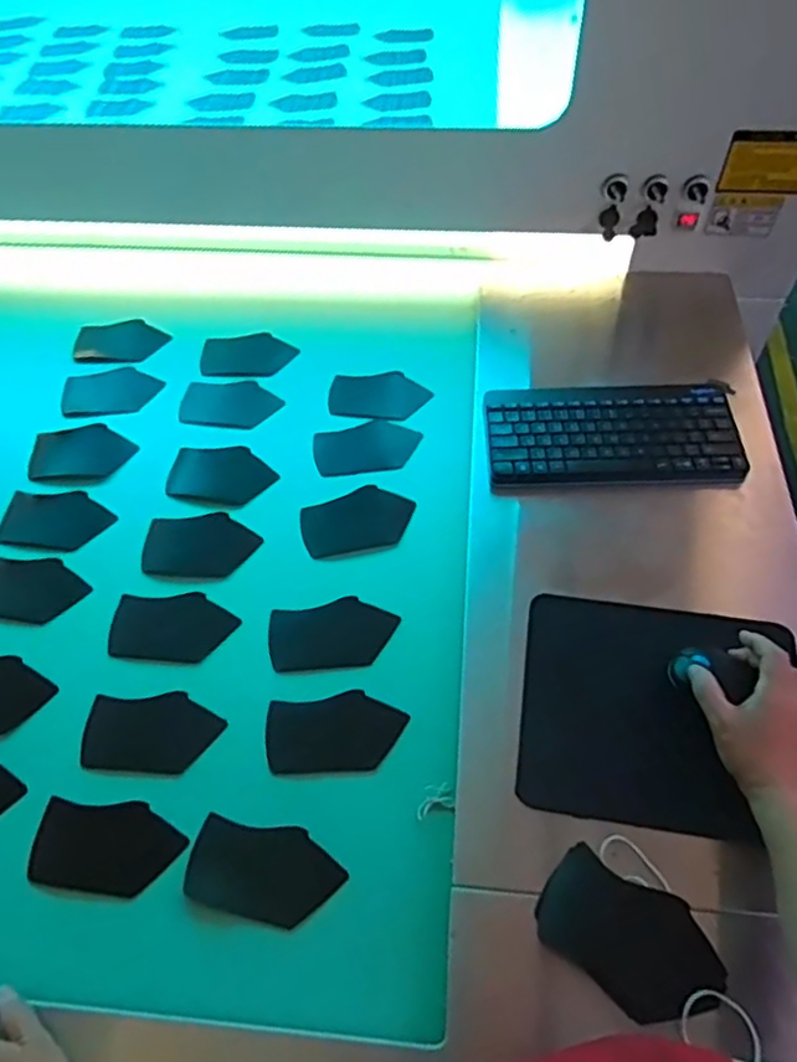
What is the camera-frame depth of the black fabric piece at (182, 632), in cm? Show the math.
Opposite edges: (110, 624), (240, 624)
Actual size across the line of sight: about 13.5 cm
Apparent size = 240 - 110 = 130 px
Focal length: about 730 px
Depth = focal length * actual size / apparent size = 730 * 13.5 / 130 = 75.8 cm
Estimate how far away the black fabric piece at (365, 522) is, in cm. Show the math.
Opposite edges: (300, 530), (415, 508)
Actual size across the line of sight: about 13.3 cm
Apparent size = sqrt((415 - 300)^2 + (530 - 508)^2) = 117 px
Depth = focal length * actual size / apparent size = 730 * 13.3 / 117 = 83.0 cm
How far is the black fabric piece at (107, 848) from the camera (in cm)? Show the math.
Opposite edges: (37, 830), (186, 847)
Actual size across the line of sight: about 13.1 cm
Apparent size = sqrt((186 - 37)^2 + (847 - 830)^2) = 150 px
Depth = focal length * actual size / apparent size = 730 * 13.1 / 150 = 63.8 cm
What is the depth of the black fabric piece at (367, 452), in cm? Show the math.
Opposite edges: (312, 452), (421, 439)
Actual size across the line of sight: about 13.6 cm
Apparent size = sqrt((421 - 312)^2 + (452 - 439)^2) = 110 px
Depth = focal length * actual size / apparent size = 730 * 13.6 / 110 = 90.3 cm
